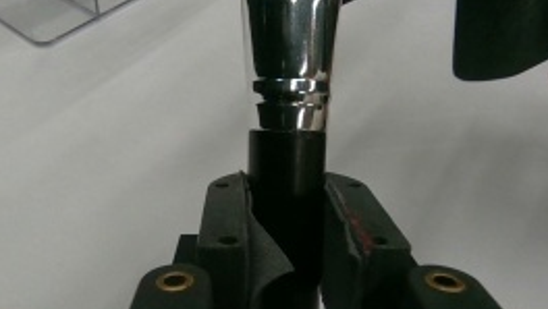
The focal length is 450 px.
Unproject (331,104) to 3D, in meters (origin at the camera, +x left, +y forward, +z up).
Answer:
(-0.032, 0.267, 0.028)

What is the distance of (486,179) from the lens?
250mm

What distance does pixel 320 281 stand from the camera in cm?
8.9

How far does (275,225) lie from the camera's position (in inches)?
3.40

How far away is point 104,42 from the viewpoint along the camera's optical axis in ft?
0.88

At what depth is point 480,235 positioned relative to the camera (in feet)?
0.73

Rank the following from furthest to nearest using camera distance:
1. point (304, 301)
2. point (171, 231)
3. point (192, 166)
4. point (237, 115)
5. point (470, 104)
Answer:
point (470, 104) > point (237, 115) > point (192, 166) > point (171, 231) > point (304, 301)

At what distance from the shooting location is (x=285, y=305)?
3.42 inches

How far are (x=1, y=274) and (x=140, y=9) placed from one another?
0.630 ft

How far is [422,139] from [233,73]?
4.51 inches

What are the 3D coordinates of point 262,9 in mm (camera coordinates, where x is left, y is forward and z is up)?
(2, 84, 26)

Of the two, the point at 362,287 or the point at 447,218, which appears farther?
the point at 447,218

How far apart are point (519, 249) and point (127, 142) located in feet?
0.65

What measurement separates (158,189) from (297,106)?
13.6 centimetres

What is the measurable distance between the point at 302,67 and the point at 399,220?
0.15 metres

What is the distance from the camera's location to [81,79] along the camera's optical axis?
0.798 ft

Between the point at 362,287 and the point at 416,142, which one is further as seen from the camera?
the point at 416,142

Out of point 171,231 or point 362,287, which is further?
point 171,231

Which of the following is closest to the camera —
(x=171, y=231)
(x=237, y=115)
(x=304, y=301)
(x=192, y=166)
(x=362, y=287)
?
(x=362, y=287)

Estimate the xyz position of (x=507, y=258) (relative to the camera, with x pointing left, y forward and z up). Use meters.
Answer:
(-0.110, 0.218, -0.049)

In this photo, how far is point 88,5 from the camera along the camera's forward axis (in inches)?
10.46

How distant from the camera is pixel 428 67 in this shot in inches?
12.17

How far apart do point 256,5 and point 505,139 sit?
0.773ft
